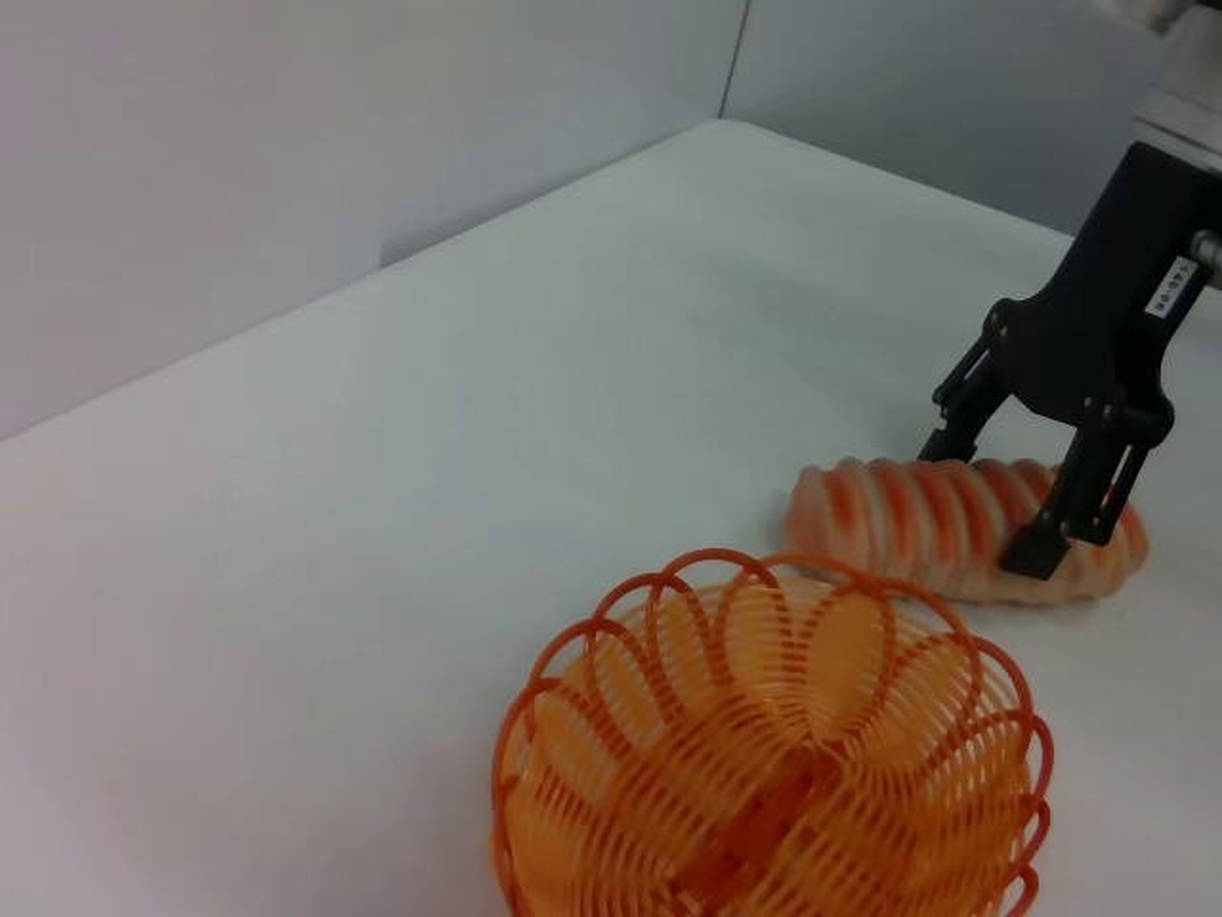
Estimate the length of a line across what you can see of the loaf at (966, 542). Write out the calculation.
Physical size: about 5.3 cm
Endpoints: (966, 465), (966, 602)
Size in pixels = 602 - 465 = 137 px
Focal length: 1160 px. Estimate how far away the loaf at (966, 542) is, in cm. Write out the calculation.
Depth = focal length * physical size / size in pixels = 1160 * 5.3 / 137 = 44.9 cm
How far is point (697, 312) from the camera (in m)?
0.626
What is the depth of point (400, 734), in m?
0.373
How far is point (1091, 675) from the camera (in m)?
0.440
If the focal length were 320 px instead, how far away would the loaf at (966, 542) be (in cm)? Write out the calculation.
Depth = focal length * physical size / size in pixels = 320 * 5.3 / 137 = 12.4 cm
